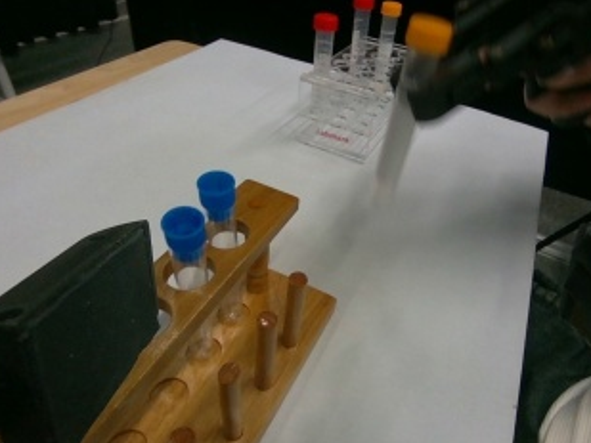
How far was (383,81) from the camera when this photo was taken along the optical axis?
42.6cm

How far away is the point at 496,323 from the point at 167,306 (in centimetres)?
22.3

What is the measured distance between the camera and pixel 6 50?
203.2 cm

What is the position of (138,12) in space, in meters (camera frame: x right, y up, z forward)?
(-0.529, 0.710, 1.433)

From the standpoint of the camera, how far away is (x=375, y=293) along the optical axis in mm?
297

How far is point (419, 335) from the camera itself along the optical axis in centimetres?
27.2

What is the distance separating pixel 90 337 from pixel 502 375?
10.11 inches

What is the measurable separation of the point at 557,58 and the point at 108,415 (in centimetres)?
24.2

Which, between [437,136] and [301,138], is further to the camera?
[437,136]

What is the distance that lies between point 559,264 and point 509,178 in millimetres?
1000

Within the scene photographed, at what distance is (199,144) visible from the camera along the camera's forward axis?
43.1cm

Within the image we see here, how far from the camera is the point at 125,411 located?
149 millimetres

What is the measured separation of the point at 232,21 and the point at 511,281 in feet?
3.82

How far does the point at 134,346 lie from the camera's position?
8.4 cm

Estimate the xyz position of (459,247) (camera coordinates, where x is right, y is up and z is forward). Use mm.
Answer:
(137, -21, 338)

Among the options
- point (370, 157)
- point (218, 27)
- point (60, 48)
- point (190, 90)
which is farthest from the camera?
point (60, 48)

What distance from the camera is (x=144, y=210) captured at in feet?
1.14

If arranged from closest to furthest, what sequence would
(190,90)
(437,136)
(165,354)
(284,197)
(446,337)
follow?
(165,354) < (284,197) < (446,337) < (437,136) < (190,90)

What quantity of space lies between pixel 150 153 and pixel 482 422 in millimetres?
358

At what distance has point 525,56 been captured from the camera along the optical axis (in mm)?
193

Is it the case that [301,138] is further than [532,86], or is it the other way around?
[301,138]

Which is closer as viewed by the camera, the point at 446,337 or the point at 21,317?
the point at 21,317

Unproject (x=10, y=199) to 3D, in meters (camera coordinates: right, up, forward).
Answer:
(-0.231, 0.018, 0.350)
